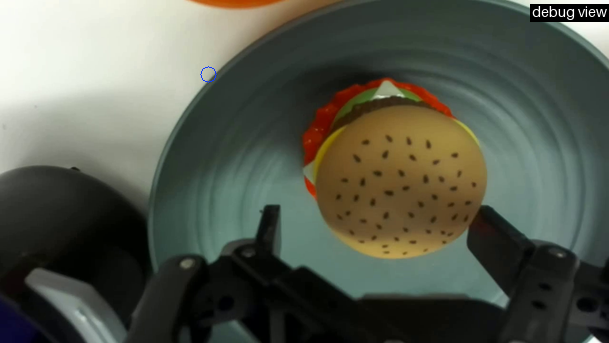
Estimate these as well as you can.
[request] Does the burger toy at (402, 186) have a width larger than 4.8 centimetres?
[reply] yes
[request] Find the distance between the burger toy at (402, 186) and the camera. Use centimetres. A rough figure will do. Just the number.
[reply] 13
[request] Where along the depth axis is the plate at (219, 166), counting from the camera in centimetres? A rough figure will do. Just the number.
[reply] 18
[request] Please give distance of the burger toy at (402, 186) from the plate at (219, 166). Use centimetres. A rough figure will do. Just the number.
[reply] 10
